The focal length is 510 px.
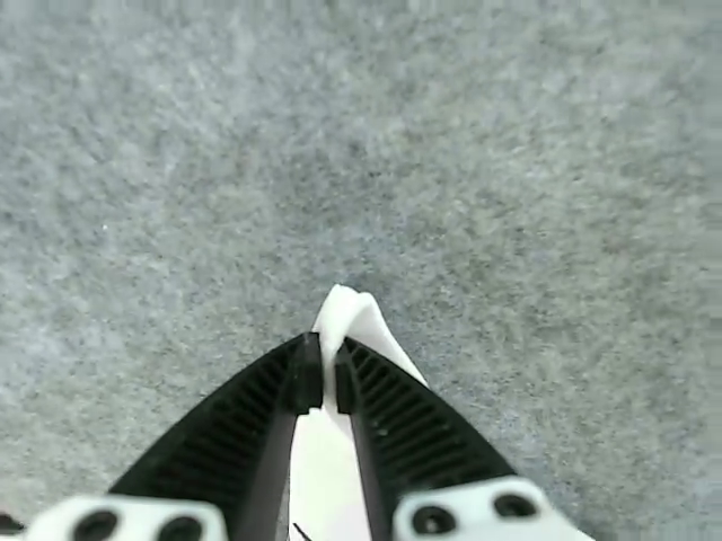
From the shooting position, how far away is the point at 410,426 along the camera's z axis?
0.09 m

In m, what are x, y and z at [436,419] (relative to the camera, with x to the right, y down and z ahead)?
(0.016, 0.028, 0.095)

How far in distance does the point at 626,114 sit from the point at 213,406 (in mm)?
96

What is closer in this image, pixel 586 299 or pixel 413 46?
pixel 413 46

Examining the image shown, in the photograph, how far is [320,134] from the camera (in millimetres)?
107

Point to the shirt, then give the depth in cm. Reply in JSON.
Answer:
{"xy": [344, 327], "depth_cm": 12.5}

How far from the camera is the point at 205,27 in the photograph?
98 millimetres

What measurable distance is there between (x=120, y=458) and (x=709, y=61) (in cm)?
19.5

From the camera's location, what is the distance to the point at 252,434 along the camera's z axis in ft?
0.31

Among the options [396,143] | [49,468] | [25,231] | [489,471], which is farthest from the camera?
[49,468]

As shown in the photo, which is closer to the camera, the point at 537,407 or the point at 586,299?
the point at 586,299

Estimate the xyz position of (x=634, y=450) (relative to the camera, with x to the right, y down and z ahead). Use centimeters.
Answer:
(8.2, 5.3, 14.8)

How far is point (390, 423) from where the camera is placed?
95mm

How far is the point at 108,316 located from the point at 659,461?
162 mm

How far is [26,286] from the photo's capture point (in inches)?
5.45

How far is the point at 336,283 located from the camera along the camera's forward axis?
12.6cm

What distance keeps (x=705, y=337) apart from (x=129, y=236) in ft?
0.47

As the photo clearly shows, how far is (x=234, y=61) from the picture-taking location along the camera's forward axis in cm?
10.0
